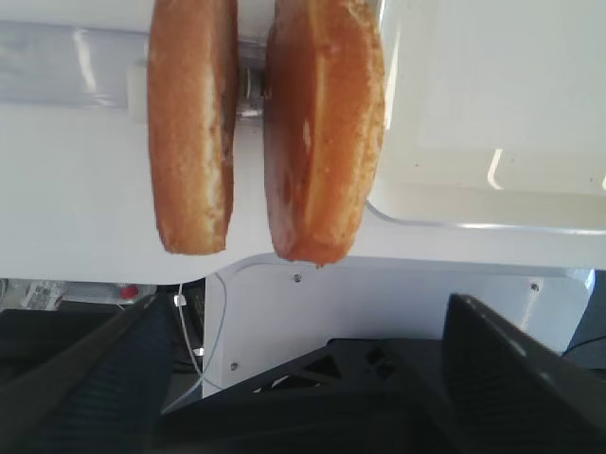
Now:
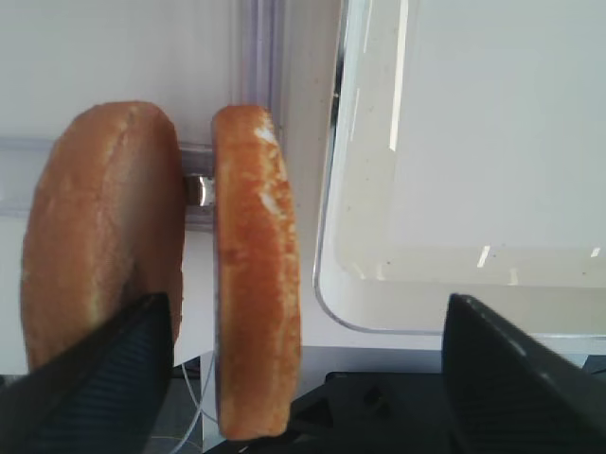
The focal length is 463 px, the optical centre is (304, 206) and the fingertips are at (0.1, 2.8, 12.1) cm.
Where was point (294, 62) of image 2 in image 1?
out of view
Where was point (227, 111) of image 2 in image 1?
out of view
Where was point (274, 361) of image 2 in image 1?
[361, 144]
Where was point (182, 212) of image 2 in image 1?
[234, 103]
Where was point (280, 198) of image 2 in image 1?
[363, 10]
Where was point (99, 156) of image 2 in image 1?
out of view
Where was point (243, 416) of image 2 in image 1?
[327, 207]
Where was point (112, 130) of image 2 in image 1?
out of view
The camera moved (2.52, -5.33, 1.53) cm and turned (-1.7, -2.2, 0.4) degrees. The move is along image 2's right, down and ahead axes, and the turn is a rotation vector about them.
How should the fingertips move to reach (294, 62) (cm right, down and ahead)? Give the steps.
In image 1: out of view, so can't triangulate
Depth ≈ 16.8 cm
Right of the camera = (x − centre x) × depth / focal length = (294 − 304) × 16.8 / 463 = -0.4 cm
Down from the camera = (y − centre y) × depth / focal length = (62 − 206) × 16.8 / 463 = -5.2 cm
Offset = (right, down, depth) − fingertips = (-0.4, -5.2, 16.8) − (0.1, 2.8, 12.1) = (-0.5, -8.0, 4.7) cm
Is that point where the fingertips would close? no
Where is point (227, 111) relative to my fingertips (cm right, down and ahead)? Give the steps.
In image 1: out of view, so can't triangulate
Depth ≈ 13.2 cm
Right of the camera = (x − centre x) × depth / focal length = (227 − 304) × 13.2 / 463 = -2.2 cm
Down from the camera = (y − centre y) × depth / focal length = (111 − 206) × 13.2 / 463 = -2.7 cm
Offset = (right, down, depth) − fingertips = (-2.2, -2.7, 13.2) − (0.1, 2.8, 12.1) = (-2.3, -5.5, 1.1) cm
Is that point where the fingertips would close? no
